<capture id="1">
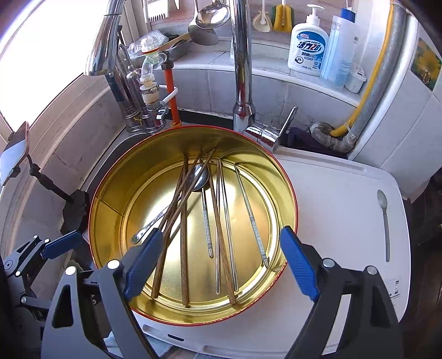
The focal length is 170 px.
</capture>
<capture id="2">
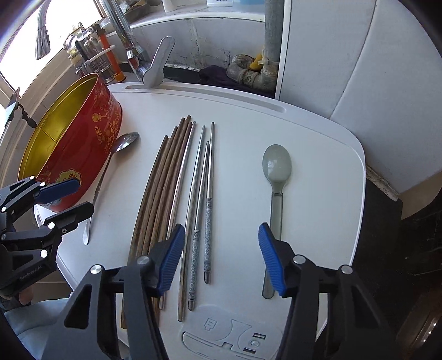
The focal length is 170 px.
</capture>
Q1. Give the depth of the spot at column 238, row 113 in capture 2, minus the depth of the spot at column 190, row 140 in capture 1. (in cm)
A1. -6.8 cm

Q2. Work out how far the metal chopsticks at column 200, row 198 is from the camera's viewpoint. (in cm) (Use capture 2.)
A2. 17.1 cm

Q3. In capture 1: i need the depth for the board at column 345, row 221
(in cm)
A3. 23.8 cm

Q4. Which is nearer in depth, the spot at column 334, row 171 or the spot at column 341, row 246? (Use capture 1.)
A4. The spot at column 341, row 246

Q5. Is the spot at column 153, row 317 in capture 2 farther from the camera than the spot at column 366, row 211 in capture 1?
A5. No

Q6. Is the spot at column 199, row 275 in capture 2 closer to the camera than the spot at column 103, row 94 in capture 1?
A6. Yes

